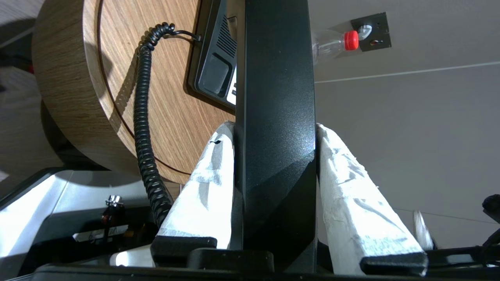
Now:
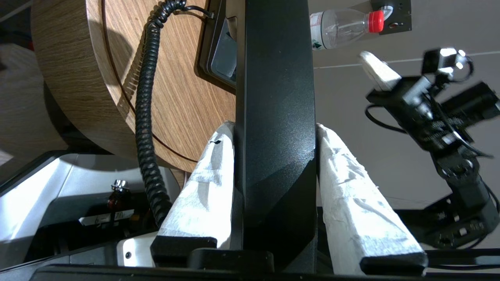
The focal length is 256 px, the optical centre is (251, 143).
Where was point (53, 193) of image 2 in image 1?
[48, 209]
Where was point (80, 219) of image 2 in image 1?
[74, 235]
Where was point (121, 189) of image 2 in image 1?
[115, 204]
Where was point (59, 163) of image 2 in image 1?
[54, 179]
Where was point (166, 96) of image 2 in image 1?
[157, 112]
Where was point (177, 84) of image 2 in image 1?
[167, 101]
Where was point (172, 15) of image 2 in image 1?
[161, 38]
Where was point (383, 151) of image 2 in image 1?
[372, 162]
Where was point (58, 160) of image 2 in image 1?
[53, 176]
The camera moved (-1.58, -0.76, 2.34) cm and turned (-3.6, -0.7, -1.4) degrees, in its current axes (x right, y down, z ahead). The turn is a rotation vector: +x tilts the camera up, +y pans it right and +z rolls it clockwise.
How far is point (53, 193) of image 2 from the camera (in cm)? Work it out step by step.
Match in image 1: (48, 209)
Lens distortion: small
Without the rotation = (48, 209) rotated by (3.6, 0.7, 1.4) degrees = (54, 187)
Parallax in y = 187 - 193 = -6 px, too small to triangulate
Depth by eye: about 50.5 cm
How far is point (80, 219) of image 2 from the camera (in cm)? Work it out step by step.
Match in image 1: (74, 235)
Lens distortion: small
Without the rotation = (74, 235) rotated by (3.6, 0.7, 1.4) degrees = (80, 212)
Parallax in y = 212 - 219 = -7 px, too small to triangulate
Depth by eye: about 55.3 cm
